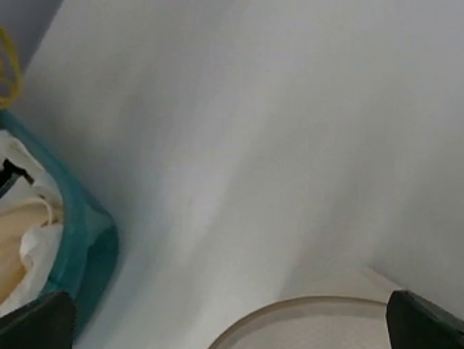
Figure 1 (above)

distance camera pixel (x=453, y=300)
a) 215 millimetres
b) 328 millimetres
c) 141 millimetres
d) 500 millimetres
b
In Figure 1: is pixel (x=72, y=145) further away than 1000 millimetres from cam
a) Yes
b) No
b
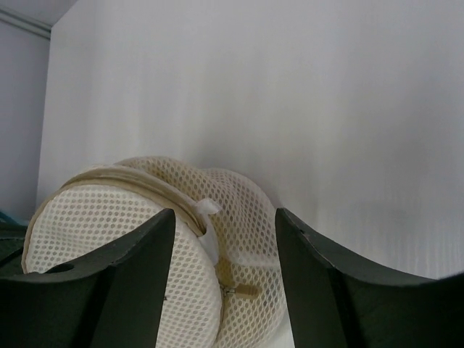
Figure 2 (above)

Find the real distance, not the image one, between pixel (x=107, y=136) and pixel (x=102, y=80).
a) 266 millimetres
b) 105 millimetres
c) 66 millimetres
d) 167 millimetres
b
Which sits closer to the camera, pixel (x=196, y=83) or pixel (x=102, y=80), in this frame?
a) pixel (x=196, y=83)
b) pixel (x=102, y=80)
a
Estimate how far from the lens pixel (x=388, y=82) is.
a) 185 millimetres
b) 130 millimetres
a
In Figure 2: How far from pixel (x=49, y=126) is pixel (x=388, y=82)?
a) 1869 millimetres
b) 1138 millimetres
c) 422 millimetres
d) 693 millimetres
d
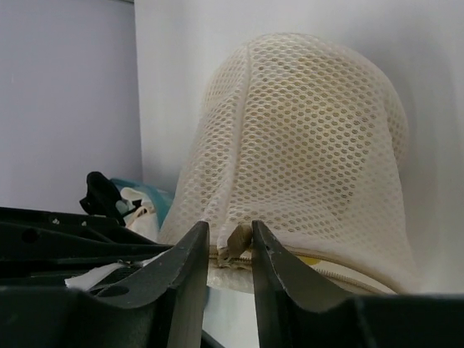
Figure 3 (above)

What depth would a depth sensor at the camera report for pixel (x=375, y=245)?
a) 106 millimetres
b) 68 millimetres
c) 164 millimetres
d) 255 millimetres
c
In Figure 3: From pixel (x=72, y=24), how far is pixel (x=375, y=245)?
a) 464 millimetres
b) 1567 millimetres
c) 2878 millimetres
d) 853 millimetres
d
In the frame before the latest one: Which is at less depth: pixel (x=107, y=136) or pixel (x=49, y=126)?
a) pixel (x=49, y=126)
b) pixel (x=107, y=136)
b
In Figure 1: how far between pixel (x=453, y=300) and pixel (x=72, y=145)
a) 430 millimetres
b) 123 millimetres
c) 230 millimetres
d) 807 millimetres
a
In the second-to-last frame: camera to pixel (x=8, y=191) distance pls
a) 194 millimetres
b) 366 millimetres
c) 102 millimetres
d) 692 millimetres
d
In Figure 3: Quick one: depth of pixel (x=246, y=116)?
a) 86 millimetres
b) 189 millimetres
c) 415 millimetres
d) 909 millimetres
b
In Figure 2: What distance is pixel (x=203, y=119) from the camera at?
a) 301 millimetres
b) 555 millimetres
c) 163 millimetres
a
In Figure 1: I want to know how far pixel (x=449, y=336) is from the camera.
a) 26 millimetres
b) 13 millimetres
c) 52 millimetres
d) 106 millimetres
d
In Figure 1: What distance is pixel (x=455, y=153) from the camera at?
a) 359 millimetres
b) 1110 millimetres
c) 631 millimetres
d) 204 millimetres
a
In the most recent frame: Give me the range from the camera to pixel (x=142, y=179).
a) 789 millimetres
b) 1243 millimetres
a
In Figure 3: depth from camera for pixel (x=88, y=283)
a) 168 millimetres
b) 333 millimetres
a
